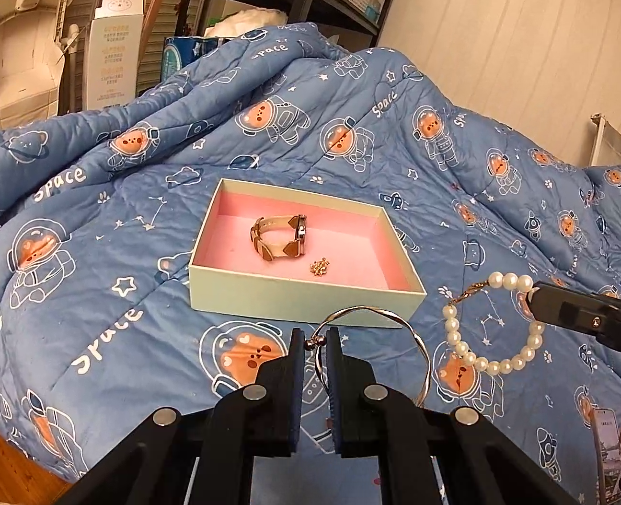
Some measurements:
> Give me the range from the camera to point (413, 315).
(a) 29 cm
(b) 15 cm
a
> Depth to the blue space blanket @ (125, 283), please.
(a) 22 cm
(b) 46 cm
a
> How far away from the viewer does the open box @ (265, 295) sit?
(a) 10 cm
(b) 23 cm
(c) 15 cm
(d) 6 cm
b
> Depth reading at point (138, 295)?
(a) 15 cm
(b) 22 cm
b
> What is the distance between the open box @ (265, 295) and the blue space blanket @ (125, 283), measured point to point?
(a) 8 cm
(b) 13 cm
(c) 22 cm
b
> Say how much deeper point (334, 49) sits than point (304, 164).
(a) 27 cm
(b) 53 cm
a
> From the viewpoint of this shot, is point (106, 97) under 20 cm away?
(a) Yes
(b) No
b
